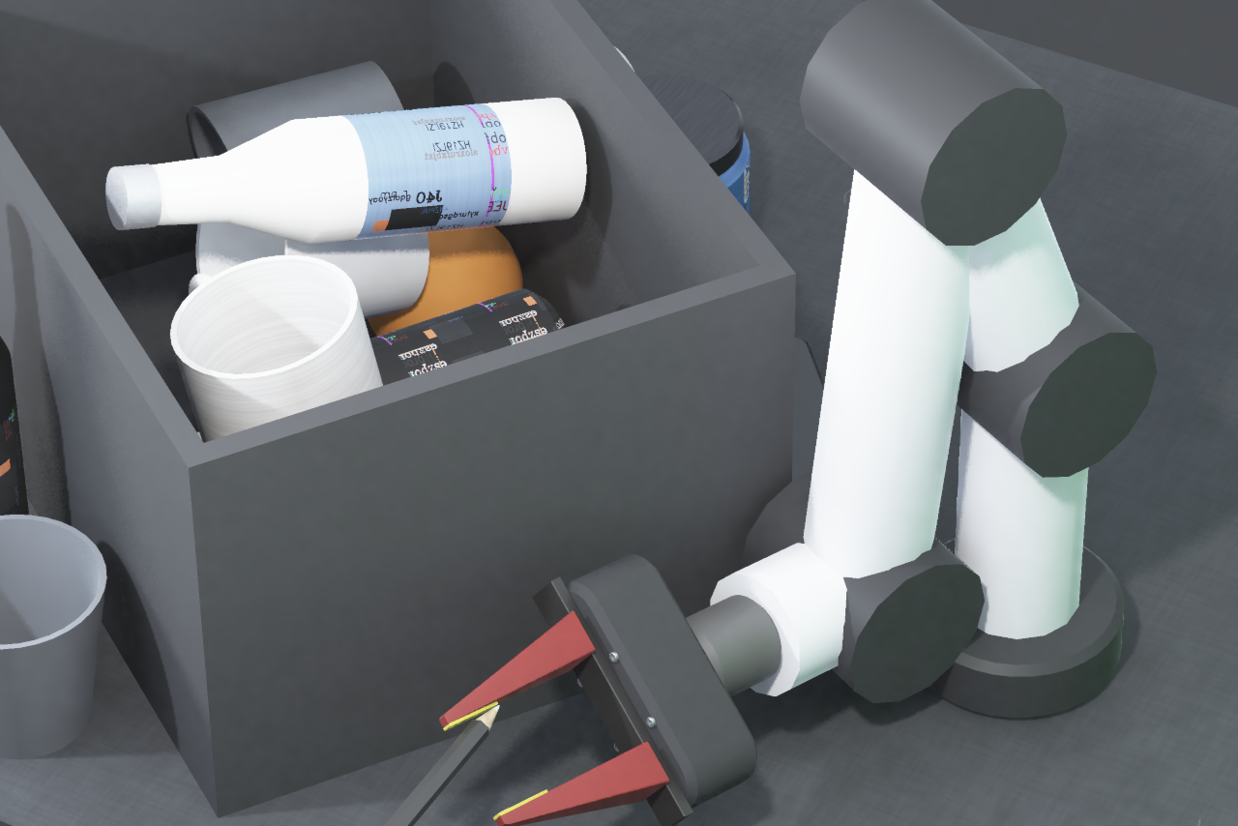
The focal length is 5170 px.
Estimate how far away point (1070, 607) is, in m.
2.453
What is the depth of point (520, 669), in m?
2.319
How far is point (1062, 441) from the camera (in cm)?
234.9
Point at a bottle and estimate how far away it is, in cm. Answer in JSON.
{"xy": [372, 175], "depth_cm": 245.9}
